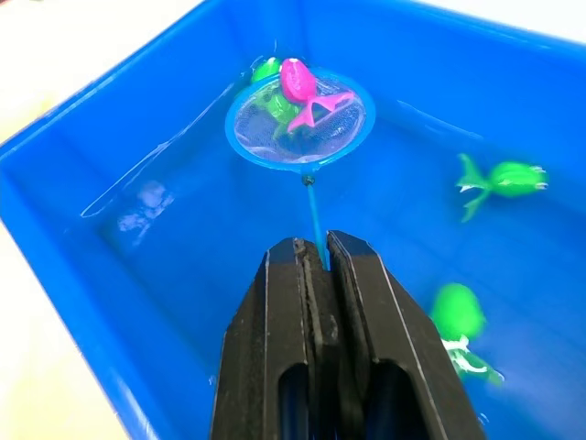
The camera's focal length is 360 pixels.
farther object (the surface at (101, 373) | the surface at (449, 138)):
The surface at (449, 138)
farther object (the surface at (549, 50) | the surface at (489, 228)):
The surface at (489, 228)
the pink fish located at (302, 84) depth from viewpoint:
179 mm
